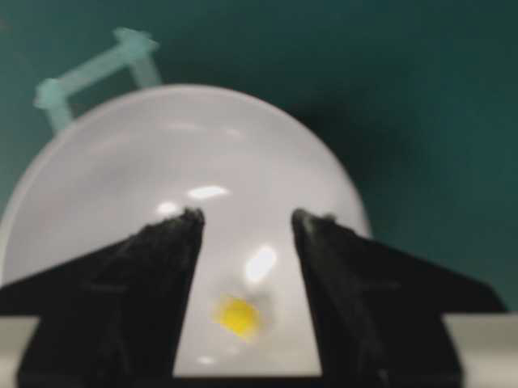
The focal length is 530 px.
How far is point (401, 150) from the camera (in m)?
0.262
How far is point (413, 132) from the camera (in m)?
0.262
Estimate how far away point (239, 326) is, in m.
0.268
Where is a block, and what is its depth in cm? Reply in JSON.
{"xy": [236, 316], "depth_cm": 26.9}
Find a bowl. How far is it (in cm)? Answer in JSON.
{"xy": [122, 162], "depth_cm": 25.1}
